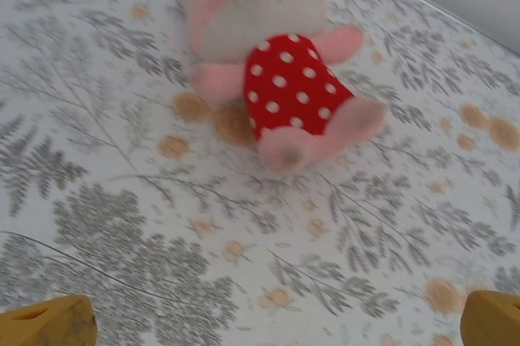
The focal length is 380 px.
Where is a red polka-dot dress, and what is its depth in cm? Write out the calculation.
Position in the image: (292, 89)
Edges: (253, 51), (319, 135)
Apparent size = sqrt((319 - 253)**2 + (135 - 51)**2) = 107 px
Actual size ~ 8.0 cm
Depth = focal length * actual size / apparent size = 380 * 8.0 / 107 = 28.4 cm
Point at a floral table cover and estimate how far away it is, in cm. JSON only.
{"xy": [115, 191], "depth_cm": 27.6}
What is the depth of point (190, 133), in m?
0.310
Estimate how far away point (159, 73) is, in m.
0.324
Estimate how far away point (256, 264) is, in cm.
28.4
